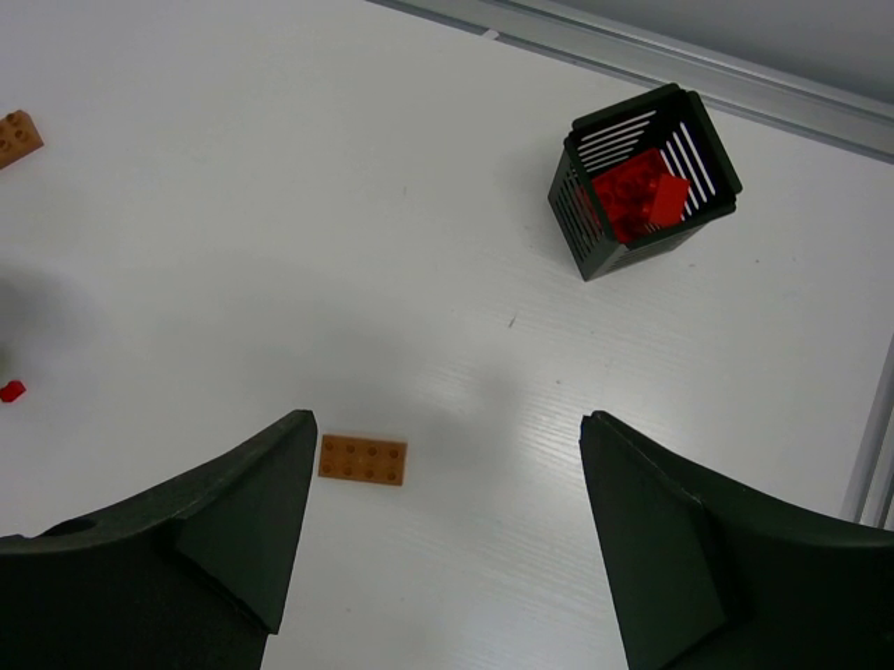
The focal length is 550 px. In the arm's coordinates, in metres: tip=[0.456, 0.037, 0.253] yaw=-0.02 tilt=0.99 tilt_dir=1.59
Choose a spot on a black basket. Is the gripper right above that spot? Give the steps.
Black basket: pixel (665, 119)
Where the gripper would land: (472, 416)
Offset right in the picture ≈ 0.127 m
Offset up in the picture ≈ 0.188 m
Picture right, in the arm's axes = (cos(yaw), sin(yaw)) = (cos(-0.02), sin(-0.02)) = (1.000, -0.020)
Picture up, in the arm's axes = (-sin(yaw), cos(yaw)) = (0.020, 1.000)
Move = offset right * picture right + offset up * picture up = 0.127 * (1.000, -0.020) + 0.188 * (0.020, 1.000) = (0.131, 0.185) m
Goal = tip + move = (0.456, 0.037) + (0.131, 0.185) = (0.587, 0.222) m
Length of the move = sqrt(0.131^2 + 0.185^2) = 0.227 m
Lined up (within 0.02 m)? 0.227 >= 0.02, so no
